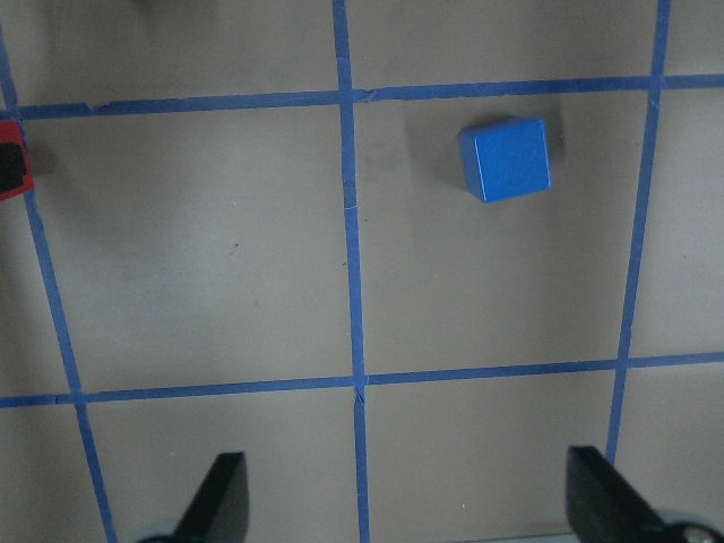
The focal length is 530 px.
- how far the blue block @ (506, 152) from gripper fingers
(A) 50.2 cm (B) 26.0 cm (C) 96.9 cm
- B
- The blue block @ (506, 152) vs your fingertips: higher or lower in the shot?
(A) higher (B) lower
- A
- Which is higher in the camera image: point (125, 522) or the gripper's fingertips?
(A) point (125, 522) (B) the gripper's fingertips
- B
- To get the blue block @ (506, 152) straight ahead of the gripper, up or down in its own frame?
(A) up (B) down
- A
